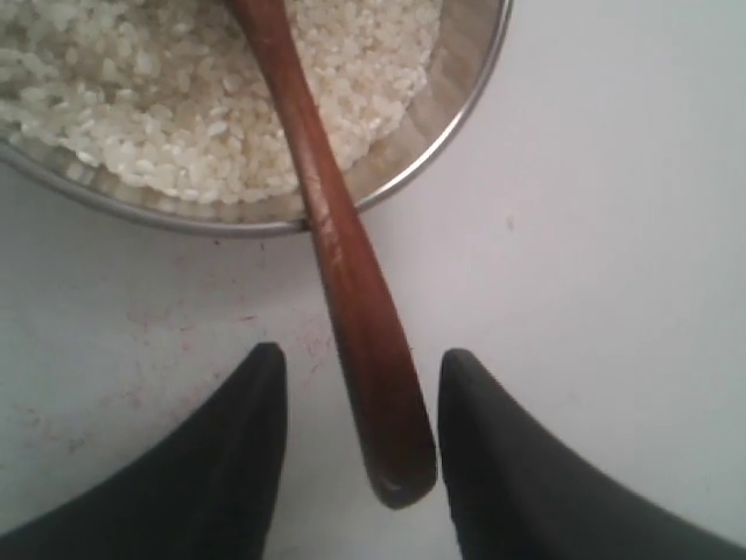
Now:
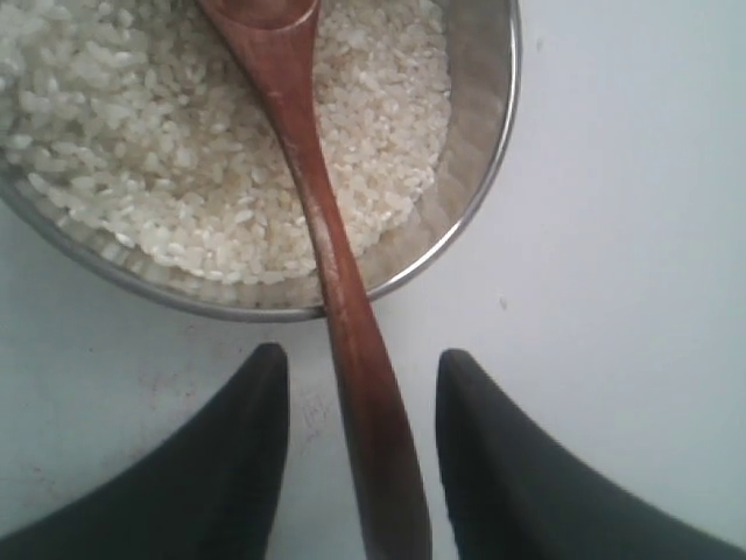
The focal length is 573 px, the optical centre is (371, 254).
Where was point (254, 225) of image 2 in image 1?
[230, 139]
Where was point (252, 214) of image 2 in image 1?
[226, 126]
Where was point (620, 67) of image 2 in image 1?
out of view
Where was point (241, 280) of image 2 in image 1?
[220, 199]
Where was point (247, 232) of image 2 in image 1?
[222, 147]
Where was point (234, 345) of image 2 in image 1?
[228, 278]
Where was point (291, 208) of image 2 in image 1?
[270, 119]
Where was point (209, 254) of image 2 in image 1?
[182, 172]
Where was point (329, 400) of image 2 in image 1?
[331, 330]
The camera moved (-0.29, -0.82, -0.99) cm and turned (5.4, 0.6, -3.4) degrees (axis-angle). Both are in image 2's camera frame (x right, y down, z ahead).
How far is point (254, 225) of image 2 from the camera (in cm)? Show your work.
Same point in image 1: (230, 139)
Lens distortion: small
With the camera's turn undone = (230, 139) rotated by (-5.4, -0.6, 3.4) degrees = (231, 186)
Parallax in y = 186 - 225 = -39 px
Pixels from centre = 186 - 254 = -68 px
Depth = (focal length * move down - pixels from centre * move ahead) / parallax = (573 * (-0.82) - (-68) * (-0.99)) / (-39) = (-469.86 - 67.32) / (-39) = -537.18 / (-39) = 13.8 cm
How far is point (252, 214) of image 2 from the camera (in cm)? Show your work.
Same point in image 1: (226, 126)
Lens distortion: small
With the camera's turn undone = (226, 126) rotated by (-5.4, -0.6, 3.4) degrees = (228, 173)
Parallax in y = 173 - 214 = -41 px
Pixels from centre = 173 - 254 = -81 px
Depth = (focal length * move down - pixels from centre * move ahead) / parallax = (573 * (-0.82) - (-81) * (-0.99)) / (-41) = (-469.86 - 80.19) / (-41) = -550.05 / (-41) = 13.4 cm
